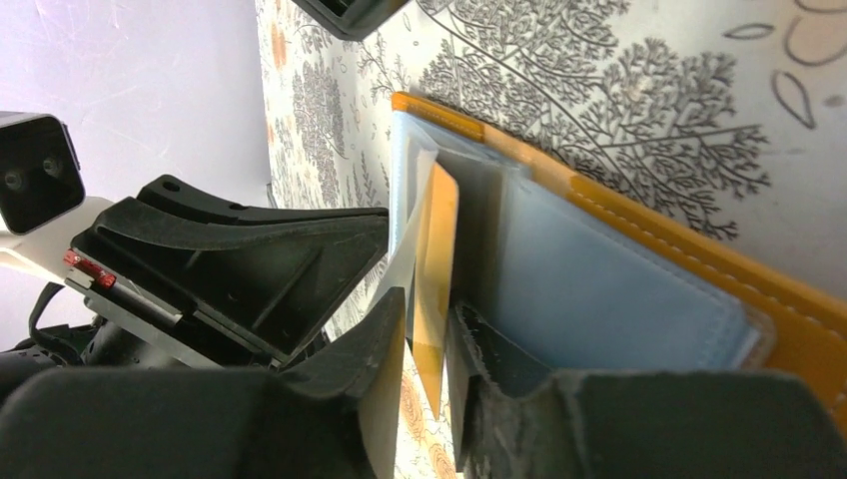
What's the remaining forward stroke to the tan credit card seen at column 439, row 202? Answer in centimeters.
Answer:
It's 1.1 centimeters.
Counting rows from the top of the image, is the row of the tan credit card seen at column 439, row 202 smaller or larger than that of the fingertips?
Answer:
The row number is smaller for the tan credit card seen at column 439, row 202.
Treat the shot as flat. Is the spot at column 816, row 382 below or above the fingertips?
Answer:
The spot at column 816, row 382 appears below the fingertips in the shot.
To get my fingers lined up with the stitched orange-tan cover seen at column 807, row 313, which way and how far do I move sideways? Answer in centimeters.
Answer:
Close to 5.7 centimeters right.
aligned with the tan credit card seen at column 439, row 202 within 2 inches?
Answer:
Yes
